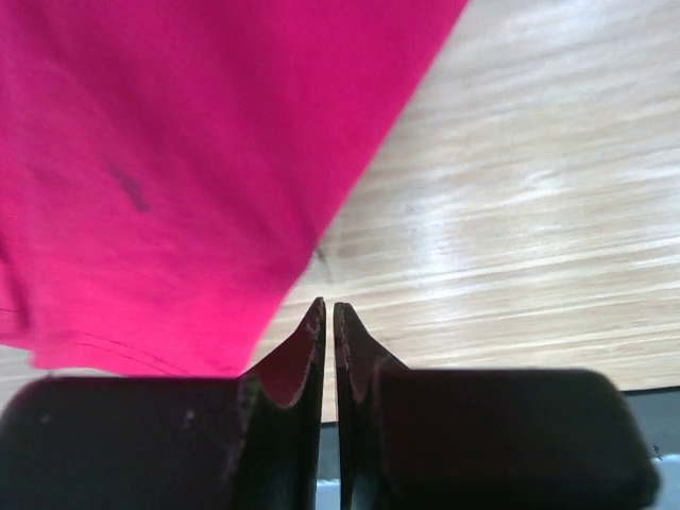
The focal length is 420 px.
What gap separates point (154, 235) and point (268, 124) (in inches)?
2.22

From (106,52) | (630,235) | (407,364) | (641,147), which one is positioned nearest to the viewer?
(106,52)

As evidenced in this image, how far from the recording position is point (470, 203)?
0.13 m

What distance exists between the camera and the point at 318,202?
0.419 feet

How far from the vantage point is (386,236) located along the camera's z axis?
142 mm

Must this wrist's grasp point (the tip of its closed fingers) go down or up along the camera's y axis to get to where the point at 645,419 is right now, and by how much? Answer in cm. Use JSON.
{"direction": "down", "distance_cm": 8.4}

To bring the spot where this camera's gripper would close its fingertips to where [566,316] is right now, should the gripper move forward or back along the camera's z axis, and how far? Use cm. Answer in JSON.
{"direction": "forward", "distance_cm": 2.9}

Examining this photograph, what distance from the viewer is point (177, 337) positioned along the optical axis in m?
0.18

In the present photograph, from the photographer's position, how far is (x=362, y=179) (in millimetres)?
123

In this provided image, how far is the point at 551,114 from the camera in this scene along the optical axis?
10.8 centimetres

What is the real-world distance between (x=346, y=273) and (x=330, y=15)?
0.09m

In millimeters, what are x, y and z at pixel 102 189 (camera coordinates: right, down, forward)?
(-70, -20, 122)

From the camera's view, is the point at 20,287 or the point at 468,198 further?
the point at 20,287

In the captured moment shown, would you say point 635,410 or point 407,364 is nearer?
point 407,364

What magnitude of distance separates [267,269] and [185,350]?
0.07m

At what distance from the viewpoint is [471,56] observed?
0.10 meters

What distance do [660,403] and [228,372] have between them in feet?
0.81

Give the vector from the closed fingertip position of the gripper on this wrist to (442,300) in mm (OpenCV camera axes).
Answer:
(44, -1, 19)

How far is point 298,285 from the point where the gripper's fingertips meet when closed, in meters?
0.02

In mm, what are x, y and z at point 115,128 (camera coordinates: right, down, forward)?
(-59, -34, 108)

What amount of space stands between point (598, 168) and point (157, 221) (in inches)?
5.29

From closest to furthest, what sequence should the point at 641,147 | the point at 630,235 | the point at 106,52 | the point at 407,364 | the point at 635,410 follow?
1. the point at 106,52
2. the point at 641,147
3. the point at 630,235
4. the point at 407,364
5. the point at 635,410

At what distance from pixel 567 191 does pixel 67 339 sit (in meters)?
0.20

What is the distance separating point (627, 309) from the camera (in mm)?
175

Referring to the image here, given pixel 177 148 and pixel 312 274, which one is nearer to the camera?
pixel 177 148

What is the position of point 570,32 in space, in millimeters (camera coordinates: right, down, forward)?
(52, -51, 93)

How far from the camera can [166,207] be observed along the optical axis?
5.02 inches
